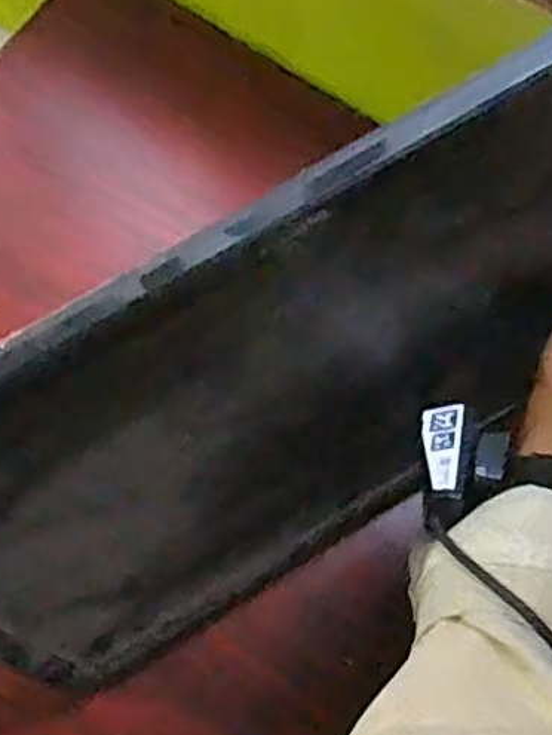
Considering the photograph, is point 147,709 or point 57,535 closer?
point 57,535

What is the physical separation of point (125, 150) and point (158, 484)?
1.549ft

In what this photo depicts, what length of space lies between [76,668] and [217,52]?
587mm

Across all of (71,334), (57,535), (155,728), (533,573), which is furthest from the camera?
(155,728)

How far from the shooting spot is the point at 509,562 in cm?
37.6

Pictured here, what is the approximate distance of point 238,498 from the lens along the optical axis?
488mm

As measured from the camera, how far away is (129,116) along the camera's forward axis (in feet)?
2.680

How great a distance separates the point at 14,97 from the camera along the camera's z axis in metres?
0.756

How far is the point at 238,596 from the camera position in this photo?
1.867 ft

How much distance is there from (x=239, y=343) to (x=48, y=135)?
0.487m

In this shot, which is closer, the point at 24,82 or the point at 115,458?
the point at 115,458

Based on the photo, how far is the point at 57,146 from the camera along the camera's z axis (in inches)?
30.88

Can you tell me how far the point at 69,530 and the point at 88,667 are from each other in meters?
0.160

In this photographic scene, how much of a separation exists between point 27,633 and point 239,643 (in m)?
0.182

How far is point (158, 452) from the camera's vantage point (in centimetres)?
41.2

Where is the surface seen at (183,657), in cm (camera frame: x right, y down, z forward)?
(-6.6, 20.8, 58.9)

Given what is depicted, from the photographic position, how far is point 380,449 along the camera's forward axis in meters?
0.518

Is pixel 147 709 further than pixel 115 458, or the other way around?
pixel 147 709

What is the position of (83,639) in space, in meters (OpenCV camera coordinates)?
(-0.114, 0.164, 0.500)

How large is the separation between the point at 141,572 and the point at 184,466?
88 millimetres

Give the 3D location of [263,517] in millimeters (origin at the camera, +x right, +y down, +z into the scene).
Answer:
(-7, 93, 509)

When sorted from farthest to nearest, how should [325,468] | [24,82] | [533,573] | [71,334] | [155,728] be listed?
[24,82]
[155,728]
[325,468]
[533,573]
[71,334]

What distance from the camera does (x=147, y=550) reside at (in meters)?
0.471
